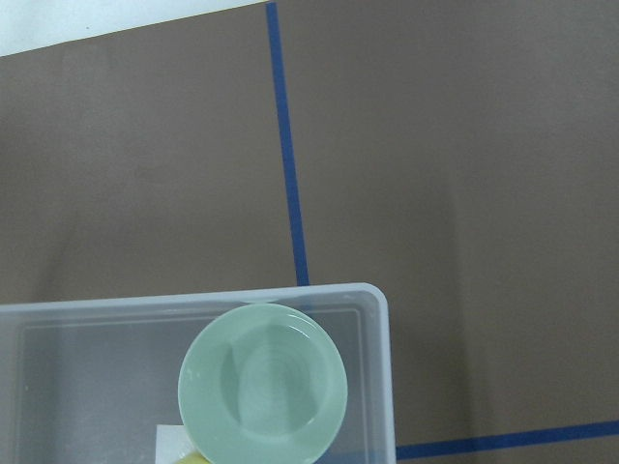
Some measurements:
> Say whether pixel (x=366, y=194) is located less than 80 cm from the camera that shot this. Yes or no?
Yes
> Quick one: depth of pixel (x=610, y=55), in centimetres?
~39 cm
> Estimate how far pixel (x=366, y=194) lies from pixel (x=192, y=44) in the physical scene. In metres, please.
~0.22 m
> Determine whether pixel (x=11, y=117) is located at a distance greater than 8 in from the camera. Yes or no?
Yes
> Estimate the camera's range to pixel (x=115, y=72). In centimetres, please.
~42 cm
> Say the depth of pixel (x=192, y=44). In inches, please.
~17 in
